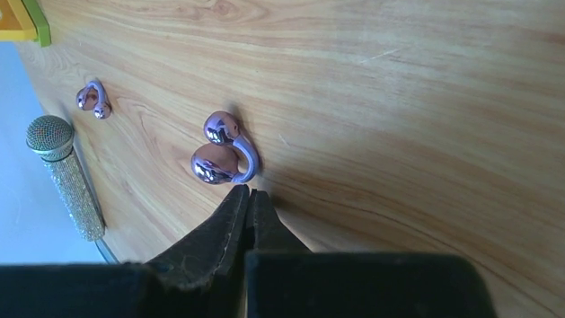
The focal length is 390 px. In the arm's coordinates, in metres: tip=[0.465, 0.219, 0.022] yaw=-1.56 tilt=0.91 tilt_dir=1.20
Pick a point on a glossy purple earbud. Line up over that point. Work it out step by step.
Glossy purple earbud: at (215, 158)
Where the gripper would land: (260, 188)
Gap right in the picture ~ -0.013 m
Gap up in the picture ~ 0.013 m
Picture right, in the arm's axes = (cos(yaw), sin(yaw)) = (cos(-1.56), sin(-1.56)) = (0.011, -1.000)
Picture up, in the arm's axes = (-sin(yaw), cos(yaw)) = (1.000, 0.011)
Move = gap right * picture right + gap up * picture up = -0.013 * (0.011, -1.000) + 0.013 * (1.000, 0.011) = (0.013, 0.013) m
Goal = tip + move = (0.465, 0.219) + (0.013, 0.013) = (0.478, 0.232) m
Length of the move = sqrt(0.013**2 + 0.013**2) = 0.018 m
Lined up before moving (within 0.02 m)? 0.018 < 0.02, so yes
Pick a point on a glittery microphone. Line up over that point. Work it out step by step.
Glittery microphone: at (48, 132)
Where the gripper would land: (260, 188)
Gap right in the picture ~ -0.358 m
Gap up in the picture ~ -0.126 m, ignoring height (the point only appears above the landing spot because of the viewpoint)
Picture right, in the arm's axes = (cos(yaw), sin(yaw)) = (cos(-1.56), sin(-1.56)) = (0.011, -1.000)
Picture up, in the arm's axes = (-sin(yaw), cos(yaw)) = (1.000, 0.011)
Move = gap right * picture right + gap up * picture up = -0.358 * (0.011, -1.000) + (-0.126) * (1.000, 0.011) = (-0.130, 0.357) m
Goal = tip + move = (0.465, 0.219) + (-0.130, 0.357) = (0.335, 0.576) m
Length of the move = sqrt((-0.130)**2 + 0.357**2) = 0.380 m
Lined up before moving (within 0.02 m)? 0.380 >= 0.02, so no
